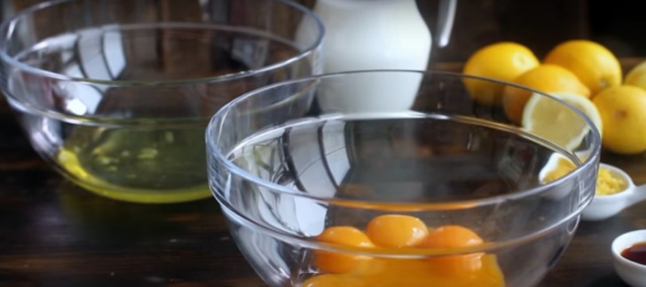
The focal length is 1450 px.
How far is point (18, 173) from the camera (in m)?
1.13
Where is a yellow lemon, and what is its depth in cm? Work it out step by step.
Position in the image: (539, 83)
Endpoints: (502, 100), (575, 75)
Apparent size = √((575 − 502)² + (100 − 75)²) = 77 px
True size ≈ 6.2 cm
Distance from the camera = focal length × true size / apparent size = 1450 × 6.2 / 77 = 116.8 cm
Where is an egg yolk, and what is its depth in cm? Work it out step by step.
Position in the image: (397, 230)
Endpoints: (366, 230), (428, 231)
Apparent size = √((428 − 366)² + (231 − 230)²) = 62 px
True size ≈ 3.8 cm
Distance from the camera = focal length × true size / apparent size = 1450 × 3.8 / 62 = 88.9 cm
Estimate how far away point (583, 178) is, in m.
0.88
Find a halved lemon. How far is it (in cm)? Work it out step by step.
Position in the image: (560, 118)
Endpoints: (523, 114), (601, 123)
Apparent size = √((601 − 523)² + (123 − 114)²) = 79 px
True size ≈ 5.6 cm
Distance from the camera = focal length × true size / apparent size = 1450 × 5.6 / 79 = 102.8 cm
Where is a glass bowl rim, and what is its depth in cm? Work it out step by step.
Position in the image: (381, 205)
Endpoints: (205, 139), (596, 160)
Apparent size = √((596 − 205)² + (160 − 139)²) = 392 px
True size ≈ 24.3 cm
Distance from the camera = focal length × true size / apparent size = 1450 × 24.3 / 392 = 89.9 cm
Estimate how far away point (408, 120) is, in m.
1.10
